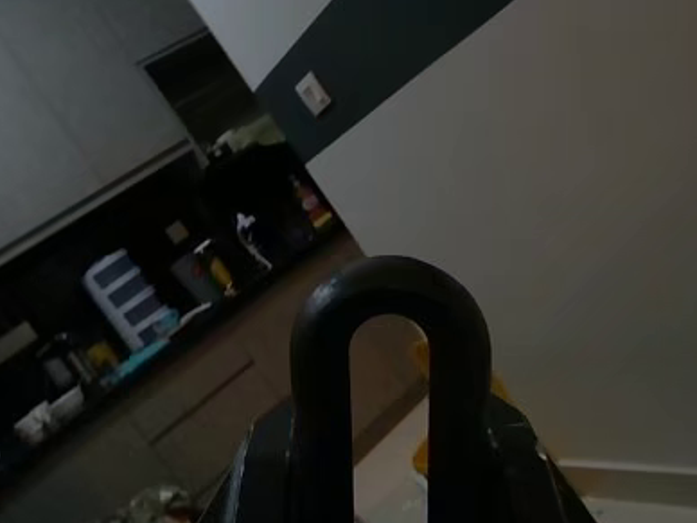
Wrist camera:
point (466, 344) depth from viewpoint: 3.3 inches
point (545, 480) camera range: 3.2 inches
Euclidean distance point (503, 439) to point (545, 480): 0.3 inches
